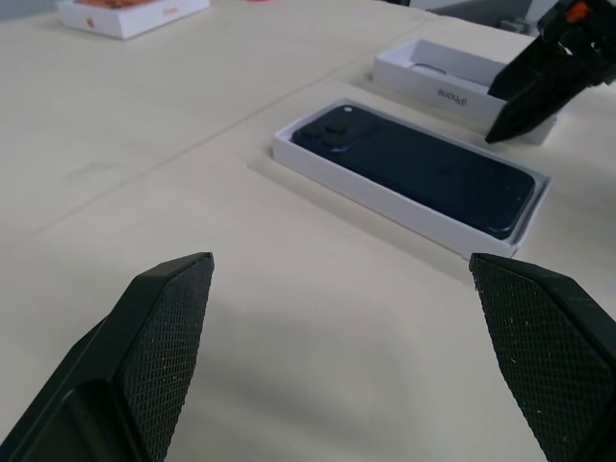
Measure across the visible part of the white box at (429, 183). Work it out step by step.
Actual span ≈ 17.3 cm
Edges: (289, 124), (529, 226)
Span in the image = √((529 − 289)² + (226 − 124)²) = 261 px
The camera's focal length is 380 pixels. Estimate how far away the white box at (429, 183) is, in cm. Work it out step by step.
Distance = focal length × actual span ÷ span in the image = 380 × 17.3 ÷ 261 = 25.2 cm
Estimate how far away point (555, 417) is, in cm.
6.7
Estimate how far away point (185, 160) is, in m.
0.287
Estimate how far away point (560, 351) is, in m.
0.066
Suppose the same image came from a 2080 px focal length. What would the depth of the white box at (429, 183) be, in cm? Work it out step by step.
Distance = focal length × actual span ÷ span in the image = 2080 × 17.3 ÷ 261 = 137.9 cm
